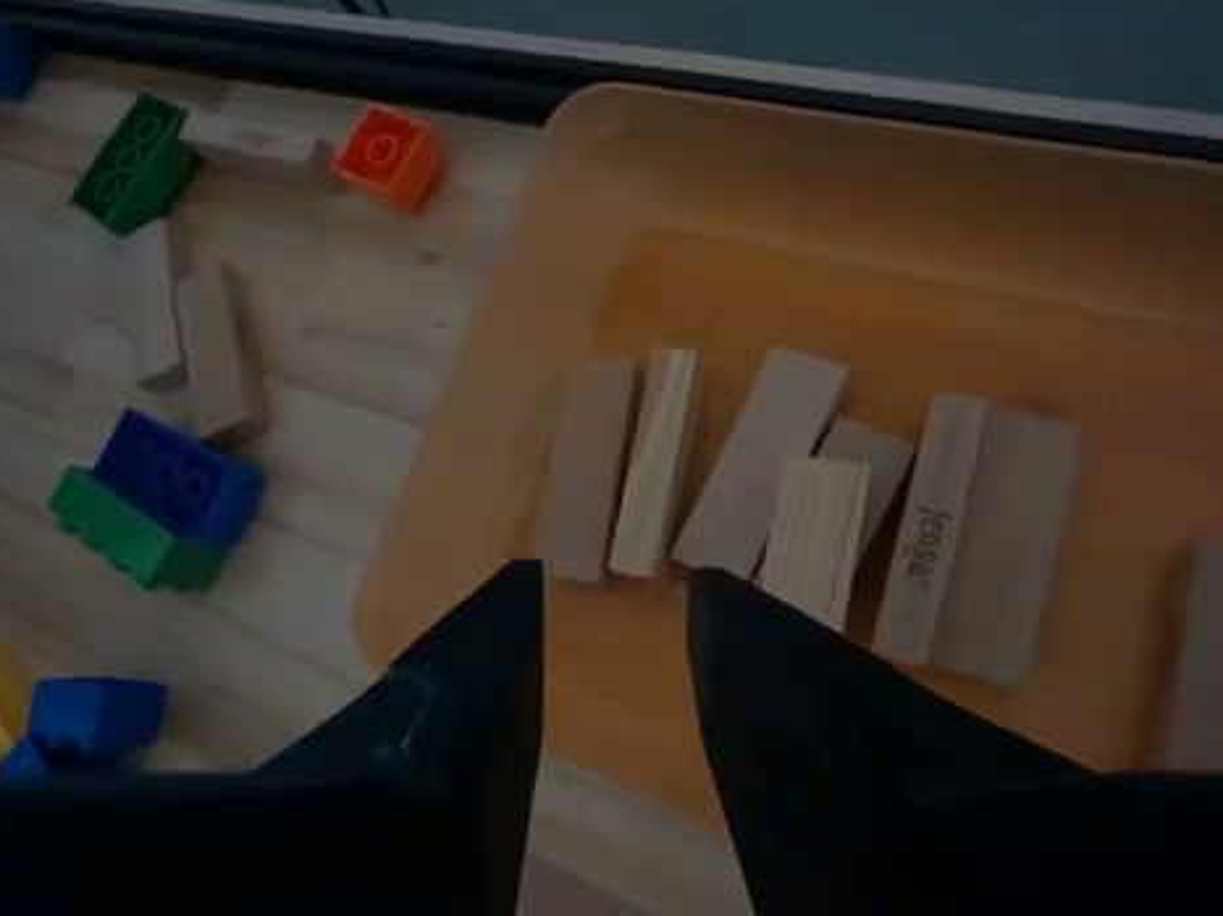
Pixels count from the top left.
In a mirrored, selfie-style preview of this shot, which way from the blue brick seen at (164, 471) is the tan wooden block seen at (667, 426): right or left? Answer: left
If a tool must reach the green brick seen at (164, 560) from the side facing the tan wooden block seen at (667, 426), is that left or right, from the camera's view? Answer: right
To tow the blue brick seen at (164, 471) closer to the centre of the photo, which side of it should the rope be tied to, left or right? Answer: right
